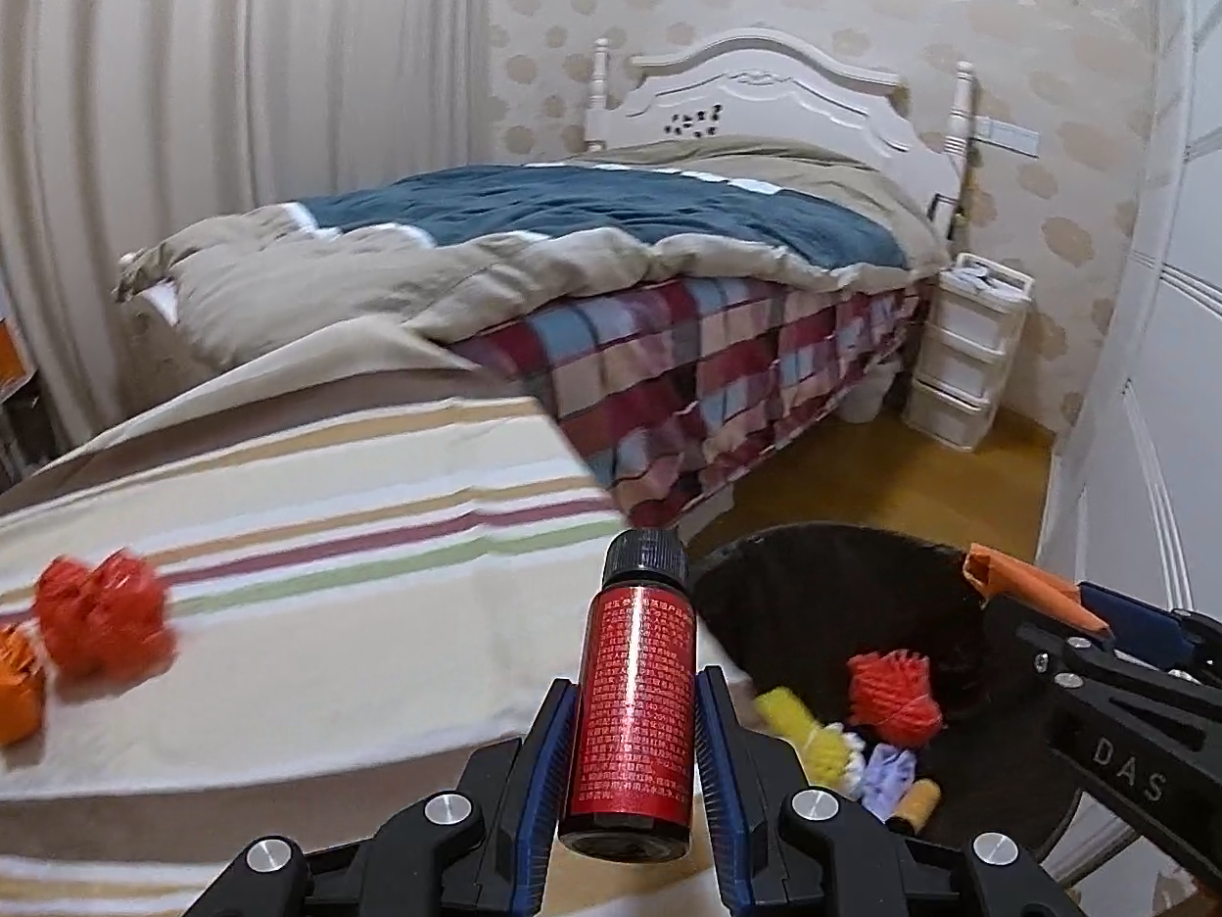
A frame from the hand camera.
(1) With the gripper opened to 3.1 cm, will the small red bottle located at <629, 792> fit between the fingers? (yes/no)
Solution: yes
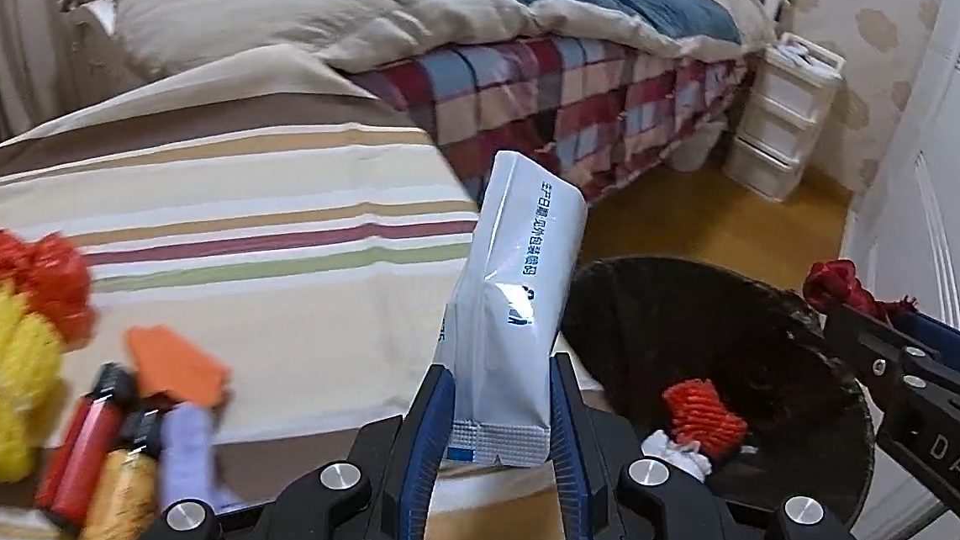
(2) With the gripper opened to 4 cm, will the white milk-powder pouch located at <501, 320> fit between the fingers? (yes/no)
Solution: yes
